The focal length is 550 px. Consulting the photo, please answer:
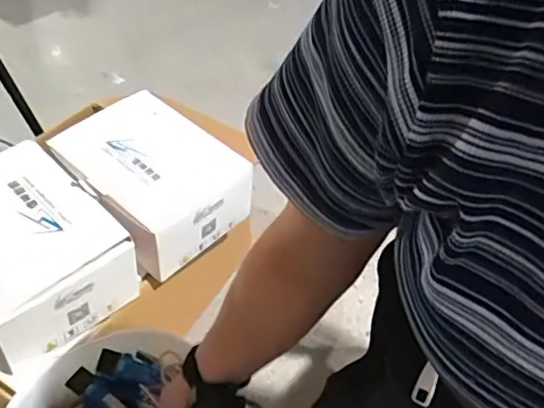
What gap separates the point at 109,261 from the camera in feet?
2.43

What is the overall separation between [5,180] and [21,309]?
0.707ft

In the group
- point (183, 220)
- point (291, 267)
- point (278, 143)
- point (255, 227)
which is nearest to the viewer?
point (278, 143)

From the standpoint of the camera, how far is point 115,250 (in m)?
0.74

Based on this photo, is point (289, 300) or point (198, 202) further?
point (198, 202)

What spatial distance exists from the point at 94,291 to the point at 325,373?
18.94 inches

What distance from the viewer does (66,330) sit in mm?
757

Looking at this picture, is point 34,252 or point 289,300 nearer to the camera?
point 289,300

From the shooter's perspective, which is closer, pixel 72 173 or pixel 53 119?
pixel 72 173

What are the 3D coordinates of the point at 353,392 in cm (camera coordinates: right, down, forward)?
(6.7, 15.5, 45.5)

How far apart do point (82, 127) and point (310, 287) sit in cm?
59.1

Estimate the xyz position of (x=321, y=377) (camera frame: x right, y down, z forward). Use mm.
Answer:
(93, 323, 1030)

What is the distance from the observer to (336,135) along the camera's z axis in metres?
0.31

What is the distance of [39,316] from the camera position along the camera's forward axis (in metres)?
0.71

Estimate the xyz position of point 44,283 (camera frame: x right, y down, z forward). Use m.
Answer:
(-0.286, 0.100, 0.693)

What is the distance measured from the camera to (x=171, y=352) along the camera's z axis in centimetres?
76.1

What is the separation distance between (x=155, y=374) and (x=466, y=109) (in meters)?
0.63

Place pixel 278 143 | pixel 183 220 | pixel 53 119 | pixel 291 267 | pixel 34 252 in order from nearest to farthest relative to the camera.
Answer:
pixel 278 143 < pixel 291 267 < pixel 34 252 < pixel 183 220 < pixel 53 119

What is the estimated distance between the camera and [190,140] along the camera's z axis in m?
0.92

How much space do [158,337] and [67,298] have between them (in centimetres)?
13.3

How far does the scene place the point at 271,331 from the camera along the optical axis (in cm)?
49.4

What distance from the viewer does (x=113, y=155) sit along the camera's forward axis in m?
0.88

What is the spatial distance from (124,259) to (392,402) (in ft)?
1.50
